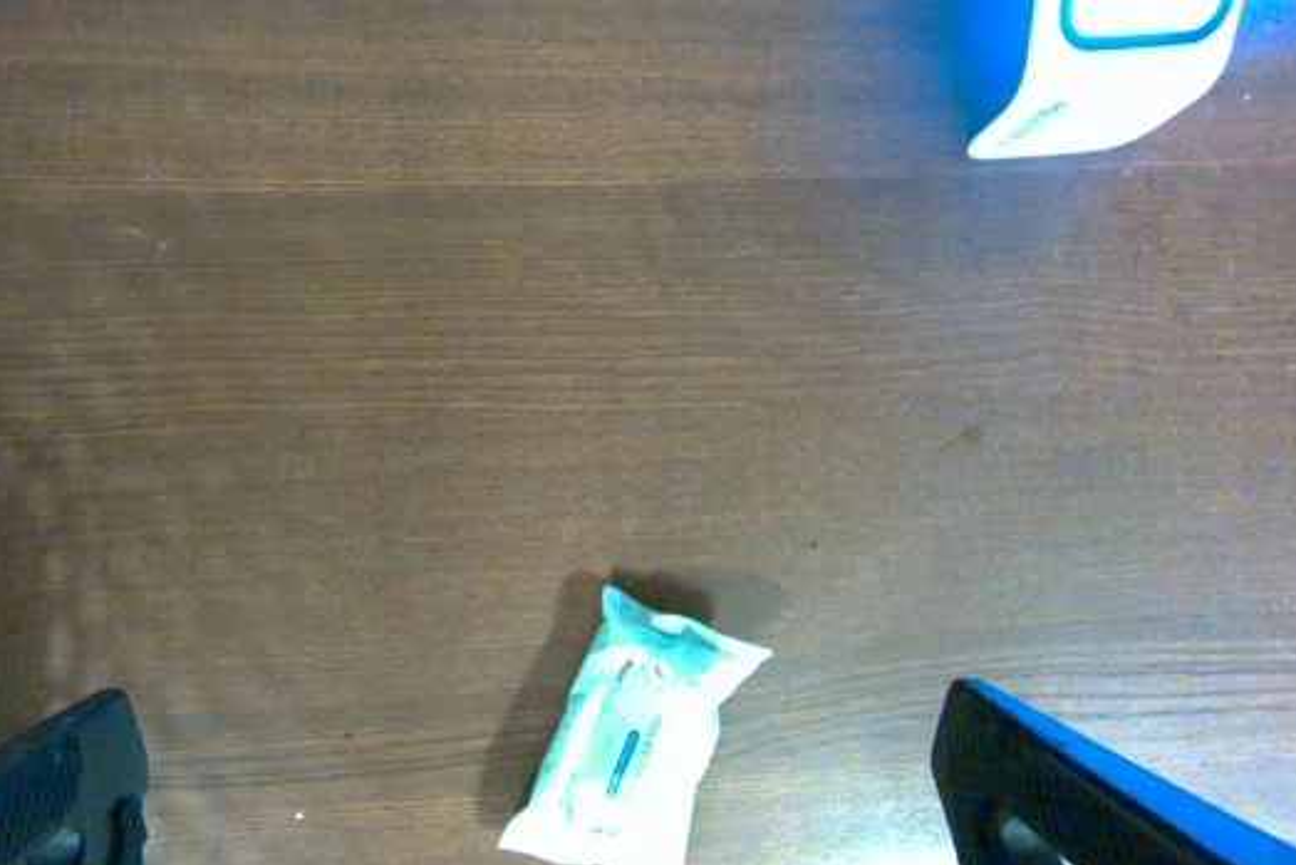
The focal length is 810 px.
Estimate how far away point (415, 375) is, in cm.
36.8
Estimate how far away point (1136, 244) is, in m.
0.396
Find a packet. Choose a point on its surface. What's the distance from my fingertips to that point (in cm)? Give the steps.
Where the fingertips would meet: at (537, 732), depth: about 9.5 cm
Packet: at (605, 816), depth: about 34.8 cm
Forward = object depth - fingertip depth = 34.8 - 9.5 = 25.3 cm
Right of the fingertips: about 2.7 cm
Down from the fingertips: about 12.6 cm
Total distance = sqrt(forward^2 + right^2 + down^2) = sqrt(25.3^2 + 2.7^2 + 12.6^2) = 28.4 cm
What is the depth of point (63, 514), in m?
0.355
